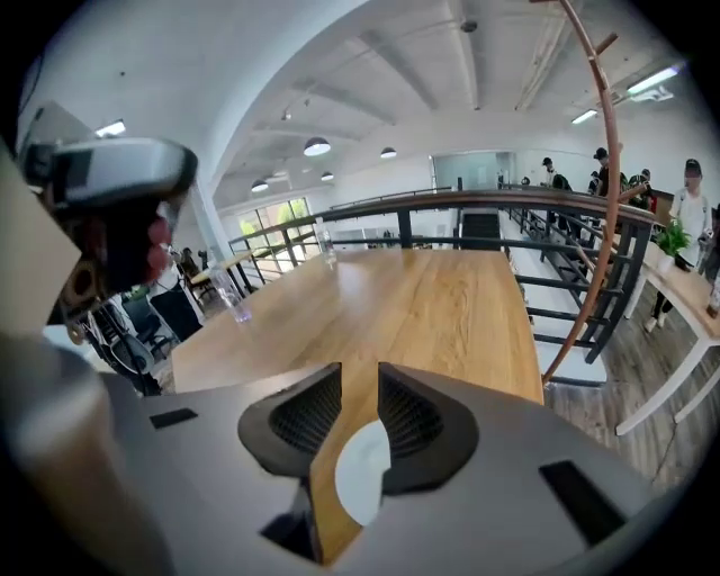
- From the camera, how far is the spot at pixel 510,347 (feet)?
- about 0.8 ft
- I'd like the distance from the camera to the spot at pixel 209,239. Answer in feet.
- about 8.2 ft
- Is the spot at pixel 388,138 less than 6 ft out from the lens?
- no
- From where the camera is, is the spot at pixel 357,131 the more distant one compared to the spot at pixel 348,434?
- yes
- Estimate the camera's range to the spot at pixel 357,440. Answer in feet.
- about 0.6 ft
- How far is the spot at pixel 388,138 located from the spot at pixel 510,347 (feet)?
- about 19.8 ft
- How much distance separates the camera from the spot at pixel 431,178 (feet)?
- about 15.2 ft
